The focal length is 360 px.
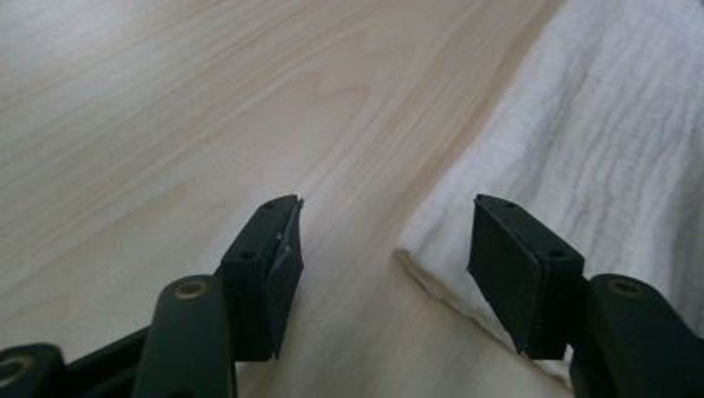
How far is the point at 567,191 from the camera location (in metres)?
0.15

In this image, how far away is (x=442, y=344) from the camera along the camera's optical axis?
0.12m

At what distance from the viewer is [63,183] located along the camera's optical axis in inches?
4.68

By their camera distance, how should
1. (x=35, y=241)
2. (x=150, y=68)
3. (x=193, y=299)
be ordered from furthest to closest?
(x=150, y=68) → (x=35, y=241) → (x=193, y=299)

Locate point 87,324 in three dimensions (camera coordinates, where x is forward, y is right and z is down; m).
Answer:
(0.104, -0.077, 0.036)

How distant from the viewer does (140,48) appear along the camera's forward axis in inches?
5.86

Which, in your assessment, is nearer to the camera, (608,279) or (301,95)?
(608,279)

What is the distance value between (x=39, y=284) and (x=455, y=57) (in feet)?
0.64

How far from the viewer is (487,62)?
0.622 feet

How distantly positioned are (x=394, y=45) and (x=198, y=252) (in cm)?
13.4

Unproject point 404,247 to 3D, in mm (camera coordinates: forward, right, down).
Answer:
(129, 19, 17)

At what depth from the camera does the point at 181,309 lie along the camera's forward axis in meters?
0.06

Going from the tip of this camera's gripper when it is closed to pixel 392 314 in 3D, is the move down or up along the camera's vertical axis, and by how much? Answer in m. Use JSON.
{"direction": "down", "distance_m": 0.032}

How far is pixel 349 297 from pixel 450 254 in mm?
39

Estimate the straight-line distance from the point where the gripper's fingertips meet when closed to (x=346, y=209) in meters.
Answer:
0.03

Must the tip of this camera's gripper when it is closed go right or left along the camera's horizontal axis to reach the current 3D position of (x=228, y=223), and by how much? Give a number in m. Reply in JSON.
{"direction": "left", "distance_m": 0.052}

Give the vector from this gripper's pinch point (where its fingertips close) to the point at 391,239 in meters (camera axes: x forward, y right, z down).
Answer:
(0.021, 0.005, 0.008)

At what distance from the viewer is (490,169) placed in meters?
0.15

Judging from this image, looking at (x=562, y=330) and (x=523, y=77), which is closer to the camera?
(x=562, y=330)

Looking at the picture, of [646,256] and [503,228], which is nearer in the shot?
[503,228]

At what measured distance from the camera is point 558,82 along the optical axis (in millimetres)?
174

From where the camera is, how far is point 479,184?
143 millimetres

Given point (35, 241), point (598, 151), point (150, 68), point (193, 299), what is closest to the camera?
point (193, 299)

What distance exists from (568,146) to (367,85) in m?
0.10

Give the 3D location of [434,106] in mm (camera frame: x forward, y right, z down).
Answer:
(168, 38, -43)

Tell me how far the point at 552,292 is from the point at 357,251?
0.07 meters
